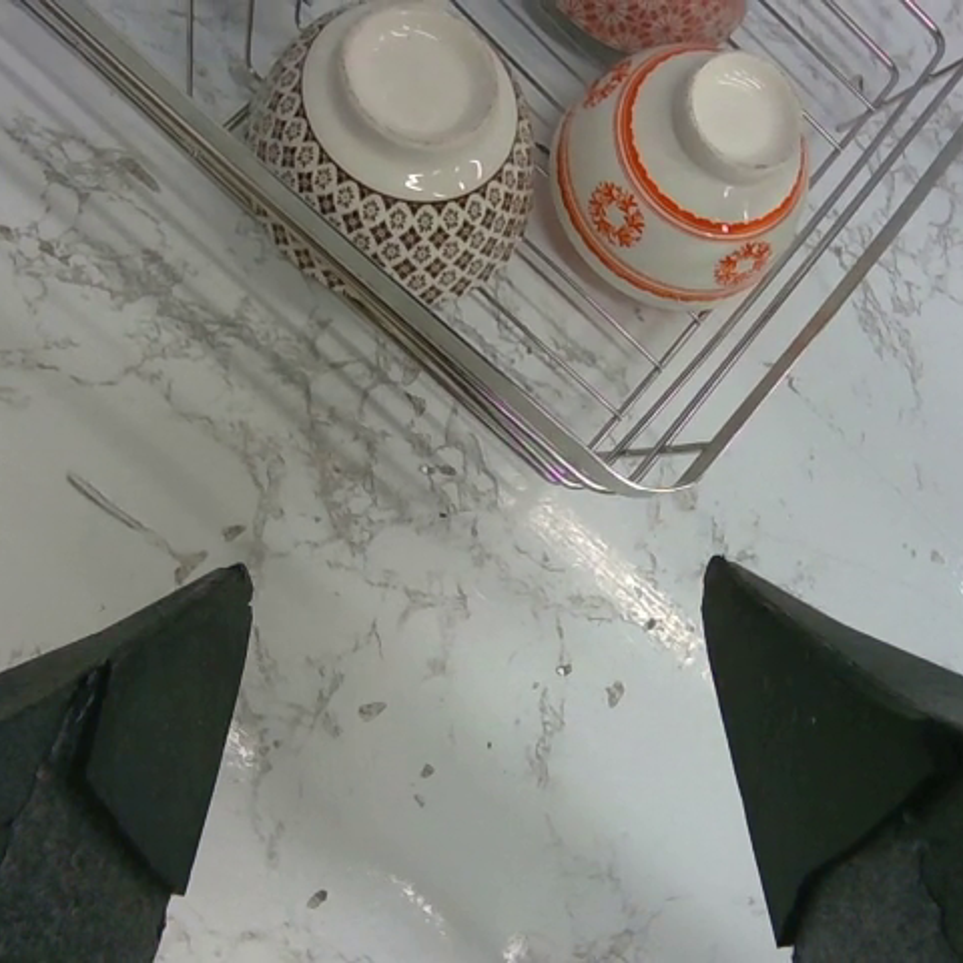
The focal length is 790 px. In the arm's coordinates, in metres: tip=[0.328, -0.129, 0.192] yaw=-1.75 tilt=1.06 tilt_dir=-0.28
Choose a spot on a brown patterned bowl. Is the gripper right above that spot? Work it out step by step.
Brown patterned bowl: at (388, 115)
Going straight down, the gripper lands at: (406, 603)
Gap right in the image: about -0.014 m
Gap up in the image: about 0.155 m
Image right, in the arm's axes = (cos(yaw), sin(yaw)) = (cos(-1.75), sin(-1.75)) = (-0.178, -0.984)
Image up, in the arm's axes = (-sin(yaw), cos(yaw)) = (0.984, -0.178)
Move = gap right * image right + gap up * image up = -0.014 * (-0.178, -0.984) + 0.155 * (0.984, -0.178) = (0.155, -0.014) m
Goal = tip + move = (0.328, -0.129) + (0.155, -0.014) = (0.483, -0.143) m
Distance to move = sqrt(0.155^2 + (-0.014)^2) = 0.156 m
Lined up (within 0.02 m)? 0.156 >= 0.02, so no
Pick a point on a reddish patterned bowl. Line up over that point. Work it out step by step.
Reddish patterned bowl: at (679, 159)
Going straight down, the gripper lands at: (406, 603)
Gap right in the image: about 0.096 m
Gap up in the image: about 0.163 m
Image right, in the arm's axes = (cos(yaw), sin(yaw)) = (cos(-1.75), sin(-1.75)) = (-0.178, -0.984)
Image up, in the arm's axes = (-sin(yaw), cos(yaw)) = (0.984, -0.178)
Move = gap right * image right + gap up * image up = 0.096 * (-0.178, -0.984) + 0.163 * (0.984, -0.178) = (0.143, -0.123) m
Goal = tip + move = (0.328, -0.129) + (0.143, -0.123) = (0.471, -0.252) m
Distance to move = sqrt(0.143^2 + (-0.123)^2) = 0.189 m
Lined up before moving (within 0.02 m)? 0.189 >= 0.02, so no
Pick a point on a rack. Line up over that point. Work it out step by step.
Rack: at (616, 396)
Going straight down, the gripper lands at: (406, 603)
Gap right in the image: about 0.094 m
Gap up in the image: about 0.092 m
Image right, in the arm's axes = (cos(yaw), sin(yaw)) = (cos(-1.75), sin(-1.75)) = (-0.178, -0.984)
Image up, in the arm's axes = (-sin(yaw), cos(yaw)) = (0.984, -0.178)
Move = gap right * image right + gap up * image up = 0.094 * (-0.178, -0.984) + 0.092 * (0.984, -0.178) = (0.074, -0.109) m
Goal = tip + move = (0.328, -0.129) + (0.074, -0.109) = (0.402, -0.238) m
Distance to move = sqrt(0.074^2 + (-0.109)^2) = 0.132 m
Lined up before moving (within 0.02 m)? 0.132 >= 0.02, so no
